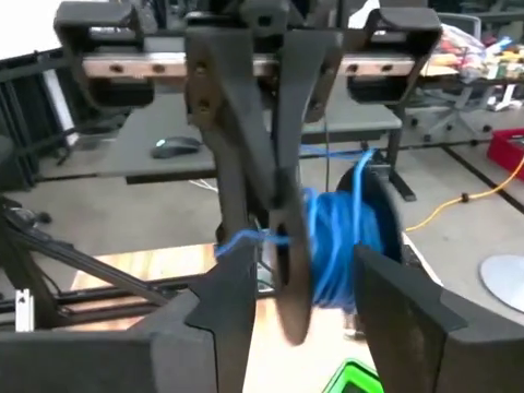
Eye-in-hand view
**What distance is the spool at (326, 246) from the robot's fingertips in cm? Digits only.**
1.8

